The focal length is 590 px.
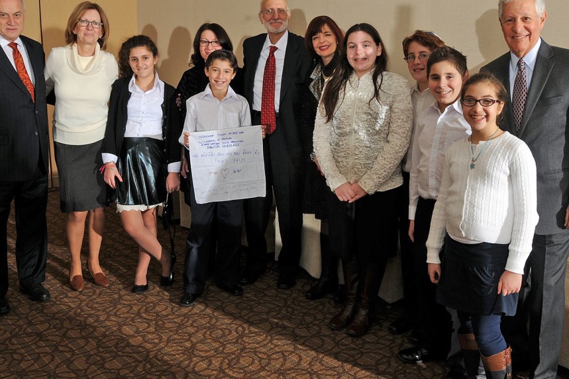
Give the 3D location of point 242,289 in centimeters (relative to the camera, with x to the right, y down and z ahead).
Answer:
(-26, 60, 354)

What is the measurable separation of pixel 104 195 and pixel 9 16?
43.4 inches

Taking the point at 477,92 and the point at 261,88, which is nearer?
the point at 477,92

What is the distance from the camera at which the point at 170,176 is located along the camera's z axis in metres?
3.35

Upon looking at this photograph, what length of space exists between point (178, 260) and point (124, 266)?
1.20 ft

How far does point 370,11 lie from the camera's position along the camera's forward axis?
3.78 metres

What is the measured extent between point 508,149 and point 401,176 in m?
0.83

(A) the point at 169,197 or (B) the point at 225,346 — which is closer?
(B) the point at 225,346

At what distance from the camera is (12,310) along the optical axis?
10.8ft

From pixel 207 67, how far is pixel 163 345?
148cm

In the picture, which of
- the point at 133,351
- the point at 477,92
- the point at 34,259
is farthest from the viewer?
the point at 34,259

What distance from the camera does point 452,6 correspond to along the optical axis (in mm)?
3348

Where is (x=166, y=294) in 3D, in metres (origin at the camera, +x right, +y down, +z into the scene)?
(-0.70, 0.63, 3.51)

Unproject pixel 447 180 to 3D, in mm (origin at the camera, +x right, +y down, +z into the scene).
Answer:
(629, -36, 2291)

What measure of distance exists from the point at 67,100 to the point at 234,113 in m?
0.96

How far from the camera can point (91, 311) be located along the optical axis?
10.7 ft

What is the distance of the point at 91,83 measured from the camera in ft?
11.1

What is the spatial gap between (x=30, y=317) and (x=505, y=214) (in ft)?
8.23

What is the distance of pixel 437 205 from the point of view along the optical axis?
2.33 m

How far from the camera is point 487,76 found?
82.8 inches

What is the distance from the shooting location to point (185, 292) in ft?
11.1

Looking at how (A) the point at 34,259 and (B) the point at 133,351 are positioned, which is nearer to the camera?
(B) the point at 133,351

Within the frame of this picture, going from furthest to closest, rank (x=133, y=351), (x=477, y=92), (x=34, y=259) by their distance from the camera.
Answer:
(x=34, y=259) → (x=133, y=351) → (x=477, y=92)
